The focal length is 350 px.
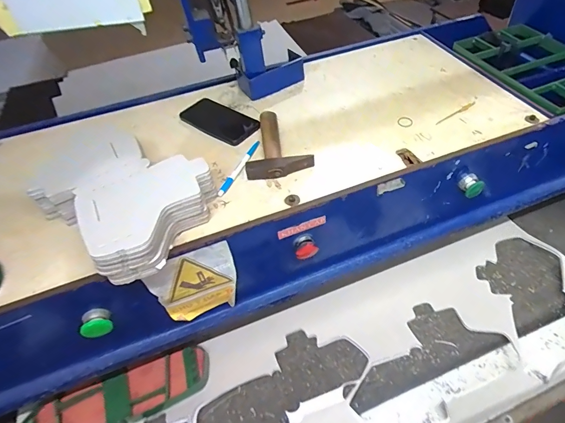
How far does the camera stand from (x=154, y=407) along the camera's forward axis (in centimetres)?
62.4

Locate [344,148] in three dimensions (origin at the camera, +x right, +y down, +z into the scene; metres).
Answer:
(0.111, -0.111, 0.610)

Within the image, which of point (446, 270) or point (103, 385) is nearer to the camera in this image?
point (103, 385)

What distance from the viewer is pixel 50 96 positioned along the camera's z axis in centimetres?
187.2

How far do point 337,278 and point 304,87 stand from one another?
41.1 centimetres

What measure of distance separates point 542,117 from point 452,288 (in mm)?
370

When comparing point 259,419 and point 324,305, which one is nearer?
point 259,419

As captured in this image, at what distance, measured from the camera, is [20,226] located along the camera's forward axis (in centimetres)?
57.8

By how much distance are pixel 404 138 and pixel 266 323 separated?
0.446m

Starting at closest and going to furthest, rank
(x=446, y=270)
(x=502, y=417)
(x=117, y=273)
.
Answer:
(x=117, y=273), (x=502, y=417), (x=446, y=270)

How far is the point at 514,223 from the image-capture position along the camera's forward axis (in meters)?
0.798

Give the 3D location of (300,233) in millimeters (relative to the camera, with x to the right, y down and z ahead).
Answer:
(31, 35, 564)

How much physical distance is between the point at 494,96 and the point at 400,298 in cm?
44.6

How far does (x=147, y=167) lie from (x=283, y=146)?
9.11 inches

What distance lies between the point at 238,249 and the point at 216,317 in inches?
6.47

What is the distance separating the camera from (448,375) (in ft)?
2.114

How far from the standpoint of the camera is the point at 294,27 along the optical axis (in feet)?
7.990

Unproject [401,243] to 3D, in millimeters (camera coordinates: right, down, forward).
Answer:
(238, 64, 685)

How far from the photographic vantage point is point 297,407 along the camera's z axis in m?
0.611

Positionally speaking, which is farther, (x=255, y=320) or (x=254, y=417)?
(x=255, y=320)

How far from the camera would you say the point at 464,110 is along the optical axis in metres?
0.644

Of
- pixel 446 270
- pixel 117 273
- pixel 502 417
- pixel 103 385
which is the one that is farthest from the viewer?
pixel 446 270

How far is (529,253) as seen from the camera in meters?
0.754
